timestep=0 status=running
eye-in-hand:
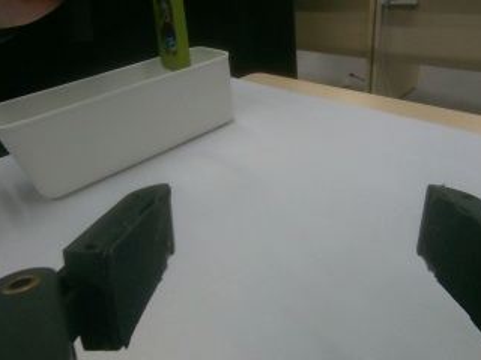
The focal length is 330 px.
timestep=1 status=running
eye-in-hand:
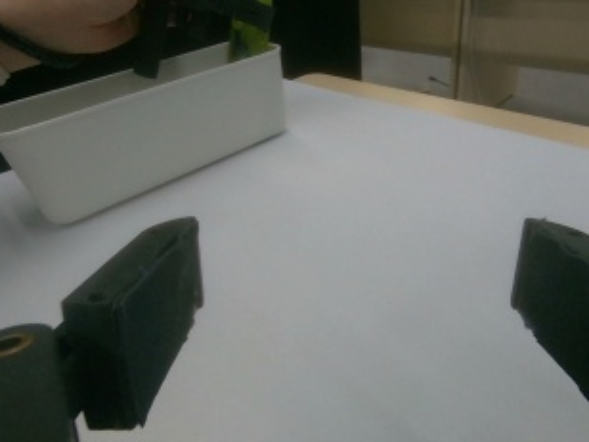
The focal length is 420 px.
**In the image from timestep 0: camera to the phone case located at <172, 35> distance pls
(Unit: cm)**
approximately 39.6 centimetres

